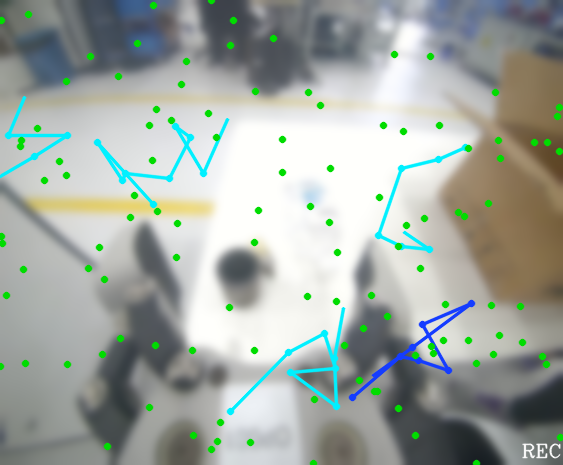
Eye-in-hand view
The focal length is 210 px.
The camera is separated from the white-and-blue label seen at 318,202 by 1 foot.
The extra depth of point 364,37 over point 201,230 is 6 feet.
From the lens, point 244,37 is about 8 feet away.
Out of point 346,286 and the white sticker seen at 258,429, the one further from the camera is point 346,286.
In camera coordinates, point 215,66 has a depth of 9 feet.
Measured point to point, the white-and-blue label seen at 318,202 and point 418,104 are 10 feet apart.
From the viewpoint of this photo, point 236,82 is 8 feet away.
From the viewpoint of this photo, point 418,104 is 8 feet away.
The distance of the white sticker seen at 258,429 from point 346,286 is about 1 foot.
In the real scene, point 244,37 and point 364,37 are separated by 6 feet, point to point.
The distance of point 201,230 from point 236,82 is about 7 feet.
